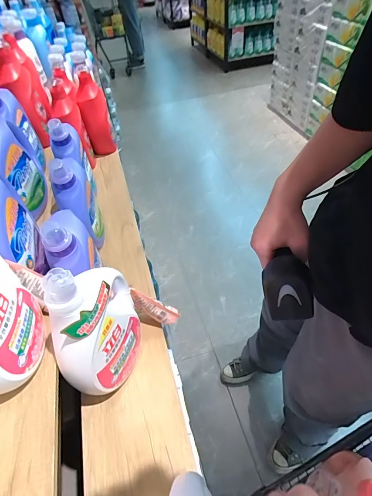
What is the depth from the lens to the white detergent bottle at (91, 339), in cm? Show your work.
Opposite edges: (94, 268), (94, 396)
True size across the line of sight ≈ 24.1 cm
Apparent size = 396 - 268 = 128 px
Focal length ≈ 310 px
Depth = focal length · true size / apparent size = 310 · 24.1 / 128 = 58.4 cm
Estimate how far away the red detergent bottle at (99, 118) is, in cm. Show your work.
Opposite edges: (82, 70), (108, 155)
True size across the line of sight ≈ 39.3 cm
Apparent size = √((108 - 82)² + (155 - 70)²) = 89 px
Depth = focal length · true size / apparent size = 310 · 39.3 / 89 = 136.9 cm
